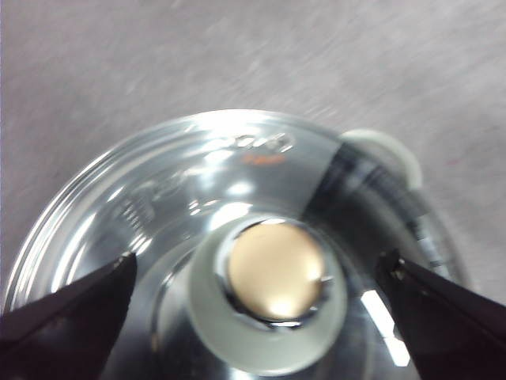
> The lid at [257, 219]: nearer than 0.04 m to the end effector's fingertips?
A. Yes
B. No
A. Yes
